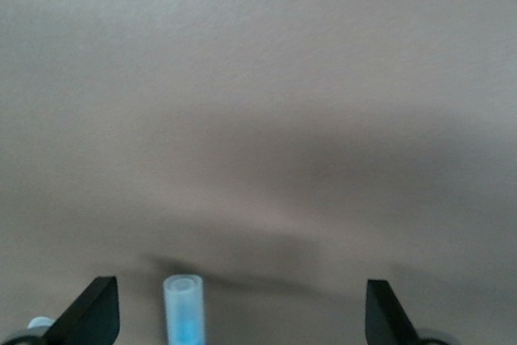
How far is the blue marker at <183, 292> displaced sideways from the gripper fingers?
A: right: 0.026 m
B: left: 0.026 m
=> B: left: 0.026 m
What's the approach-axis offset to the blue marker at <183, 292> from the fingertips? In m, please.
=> 0.008 m
